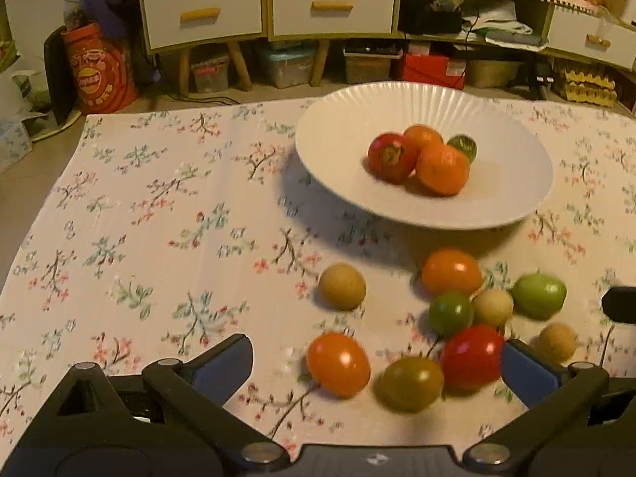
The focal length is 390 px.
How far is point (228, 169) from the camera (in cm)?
31.6
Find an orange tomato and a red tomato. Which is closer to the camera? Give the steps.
Orange tomato: at (336, 362), depth ≈ 18.7 cm
Red tomato: at (390, 158), depth ≈ 28.6 cm
Compare the depths: 18.7 < 28.6
Closer: orange tomato
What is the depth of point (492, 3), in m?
1.07
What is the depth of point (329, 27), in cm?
101.9
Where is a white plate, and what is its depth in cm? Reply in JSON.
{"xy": [336, 166], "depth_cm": 28.7}
